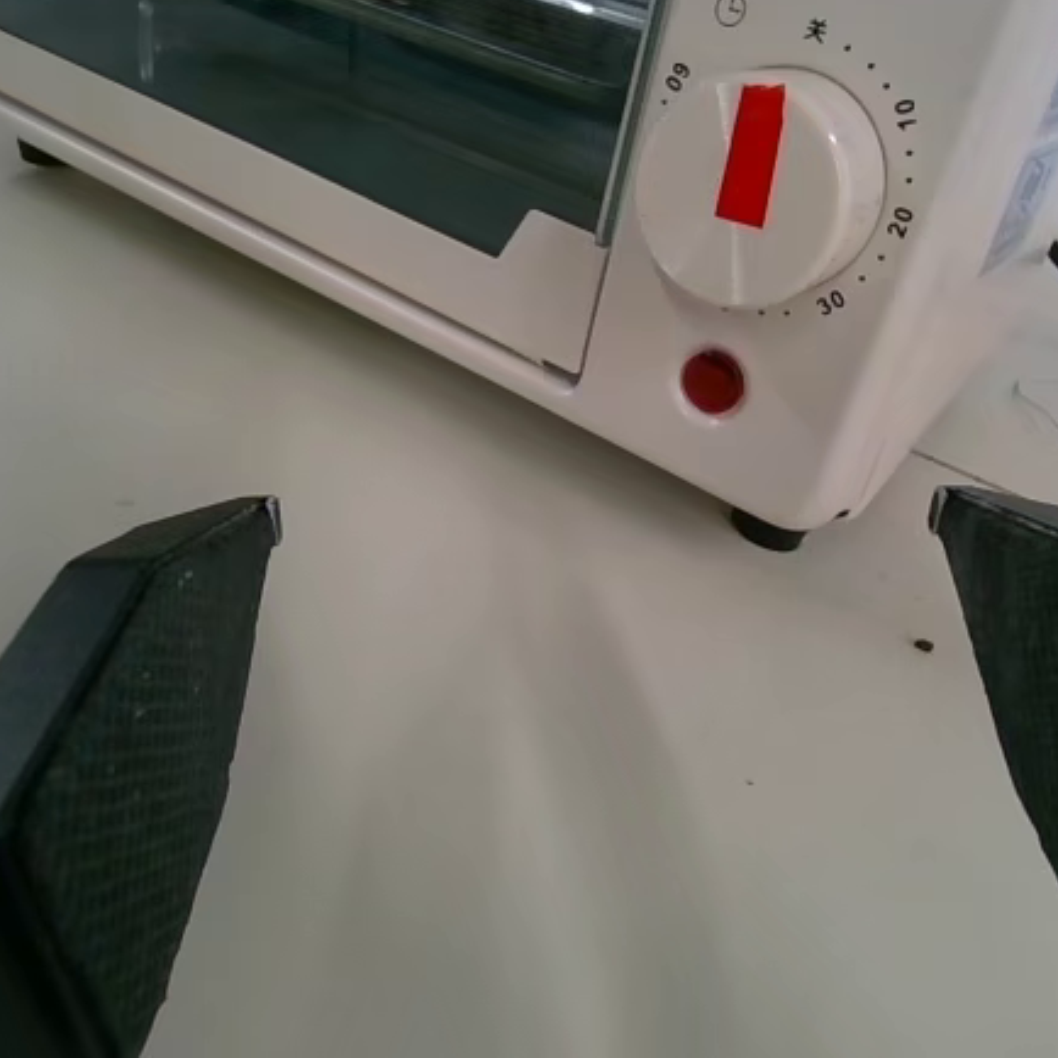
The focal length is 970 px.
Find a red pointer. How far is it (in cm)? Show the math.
Location: (759, 181)
Edges: (738, 222), (766, 84)
Size in the image = sqrt((766 - 738)**2 + (222 - 84)**2) = 141 px
Real size ~ 2.3 cm
Depth = focal length * real size / size in the image = 970 * 2.3 / 141 = 15.8 cm
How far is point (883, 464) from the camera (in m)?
0.21
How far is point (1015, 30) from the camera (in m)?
0.15
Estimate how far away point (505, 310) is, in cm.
21.6
